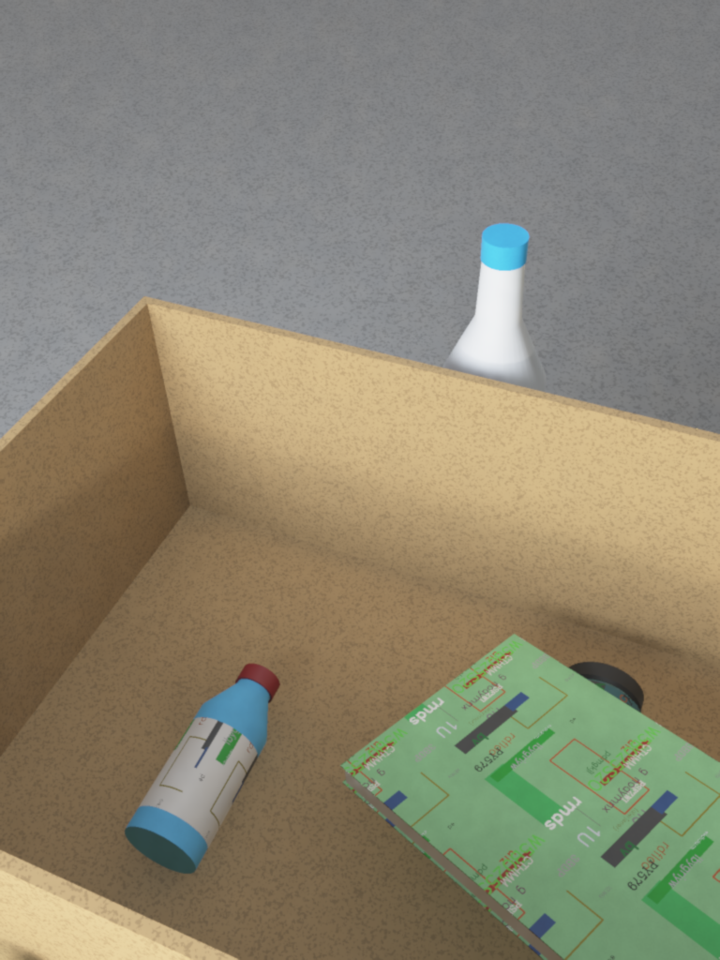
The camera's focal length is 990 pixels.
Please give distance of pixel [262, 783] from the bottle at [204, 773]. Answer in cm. 6.3
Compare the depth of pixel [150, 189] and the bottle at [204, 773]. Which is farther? pixel [150, 189]
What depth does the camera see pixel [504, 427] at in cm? 67.3
